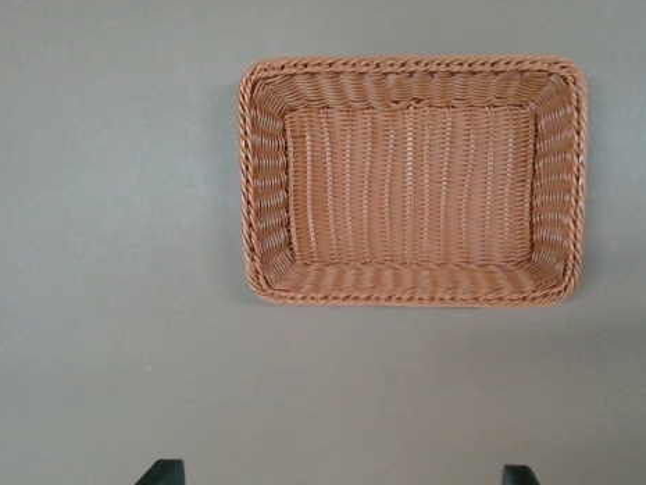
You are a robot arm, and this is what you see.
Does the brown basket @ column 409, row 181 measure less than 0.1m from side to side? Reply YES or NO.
NO
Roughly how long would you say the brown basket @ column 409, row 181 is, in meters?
0.344m
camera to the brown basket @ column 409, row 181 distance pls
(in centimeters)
59.9cm
